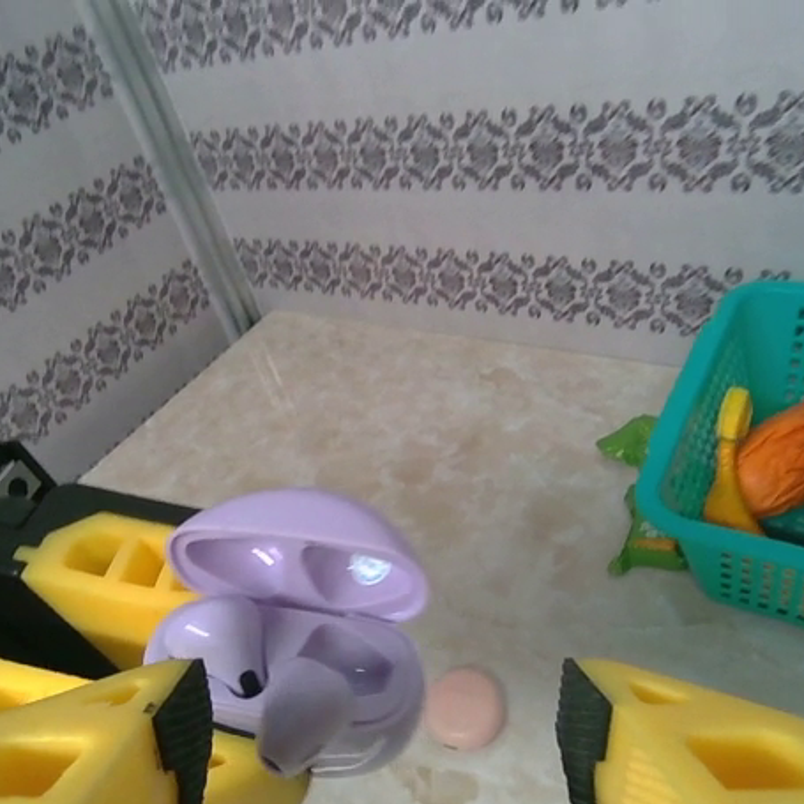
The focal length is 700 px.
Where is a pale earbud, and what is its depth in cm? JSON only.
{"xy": [308, 698], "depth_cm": 9.9}
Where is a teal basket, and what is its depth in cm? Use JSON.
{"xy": [788, 343], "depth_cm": 52.4}
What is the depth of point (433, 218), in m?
0.68
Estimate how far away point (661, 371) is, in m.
0.64
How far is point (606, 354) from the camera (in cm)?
67.4
